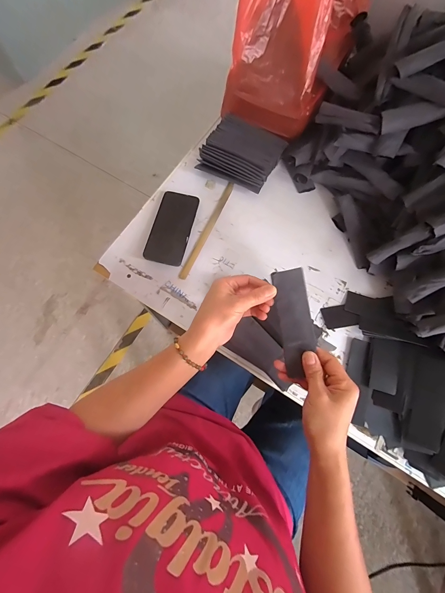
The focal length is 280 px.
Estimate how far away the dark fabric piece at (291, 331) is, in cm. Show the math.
Edges: (284, 271), (304, 379)
True size across the view ~ 15.4 cm
Size in pixels = sqrt((304 - 284)**2 + (379 - 271)**2) = 110 px
Depth = focal length * true size / size in pixels = 280 * 15.4 / 110 = 39.2 cm
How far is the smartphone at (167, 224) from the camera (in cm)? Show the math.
Edges: (182, 193), (160, 263)
True size across the view ~ 15.2 cm
Size in pixels = sqrt((182 - 160)**2 + (263 - 193)**2) = 73 px
Depth = focal length * true size / size in pixels = 280 * 15.2 / 73 = 58.3 cm
